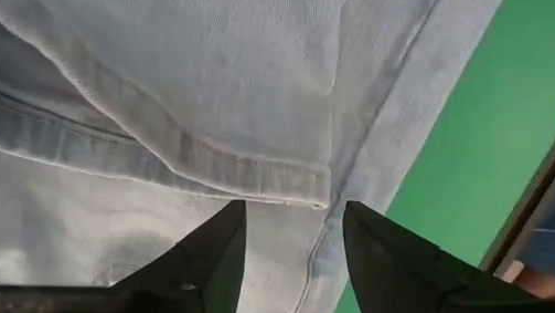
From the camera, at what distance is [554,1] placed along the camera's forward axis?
0.641ft

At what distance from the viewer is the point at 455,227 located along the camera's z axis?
0.728ft

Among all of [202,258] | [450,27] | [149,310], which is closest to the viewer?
[149,310]

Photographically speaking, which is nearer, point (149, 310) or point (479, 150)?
point (149, 310)

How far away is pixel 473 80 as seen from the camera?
7.93 inches

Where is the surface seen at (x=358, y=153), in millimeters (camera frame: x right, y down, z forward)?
(44, -2, 203)

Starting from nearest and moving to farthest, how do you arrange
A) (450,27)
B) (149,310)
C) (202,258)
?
1. (149,310)
2. (202,258)
3. (450,27)

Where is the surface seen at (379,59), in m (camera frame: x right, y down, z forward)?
(0.051, -0.049, 0.185)

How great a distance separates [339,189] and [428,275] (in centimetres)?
14.1

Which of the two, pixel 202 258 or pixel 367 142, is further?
pixel 367 142

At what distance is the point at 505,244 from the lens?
0.747ft

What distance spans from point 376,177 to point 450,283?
150mm

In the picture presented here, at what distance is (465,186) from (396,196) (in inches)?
1.59

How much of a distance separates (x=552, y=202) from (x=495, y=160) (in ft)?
0.154

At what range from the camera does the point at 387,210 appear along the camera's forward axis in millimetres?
216

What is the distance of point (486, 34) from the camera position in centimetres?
19.6

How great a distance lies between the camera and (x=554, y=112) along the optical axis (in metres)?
0.210

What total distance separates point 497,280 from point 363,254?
0.099ft

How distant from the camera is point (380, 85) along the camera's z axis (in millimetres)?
194

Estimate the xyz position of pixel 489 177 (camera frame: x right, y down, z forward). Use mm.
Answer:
(123, 12, 216)

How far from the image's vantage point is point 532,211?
0.224 m

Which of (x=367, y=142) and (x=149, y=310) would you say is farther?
(x=367, y=142)

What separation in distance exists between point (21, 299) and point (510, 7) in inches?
9.29
